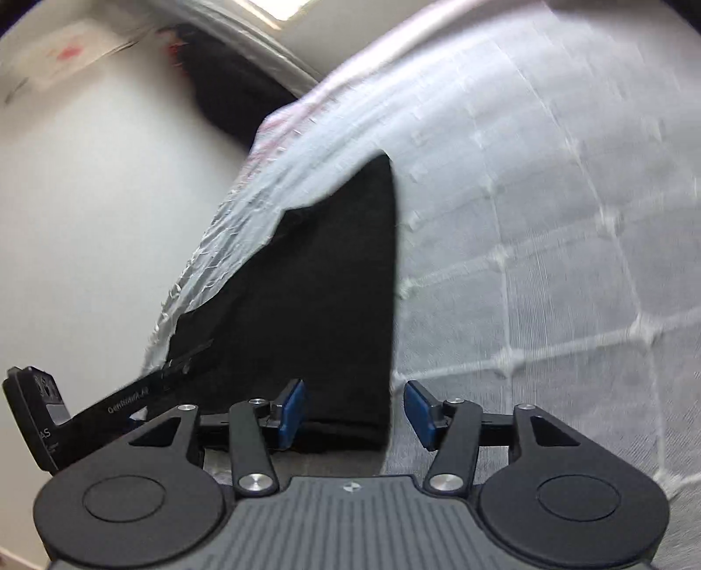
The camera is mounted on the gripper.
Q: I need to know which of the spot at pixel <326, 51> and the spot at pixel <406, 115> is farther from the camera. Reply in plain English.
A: It's the spot at pixel <326, 51>.
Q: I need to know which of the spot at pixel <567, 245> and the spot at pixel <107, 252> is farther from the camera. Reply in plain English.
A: It's the spot at pixel <107, 252>.
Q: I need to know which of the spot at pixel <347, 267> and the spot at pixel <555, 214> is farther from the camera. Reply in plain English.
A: It's the spot at pixel <347, 267>.
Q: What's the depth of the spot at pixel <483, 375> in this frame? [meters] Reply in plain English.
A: It's roughly 0.166 metres from the lens.
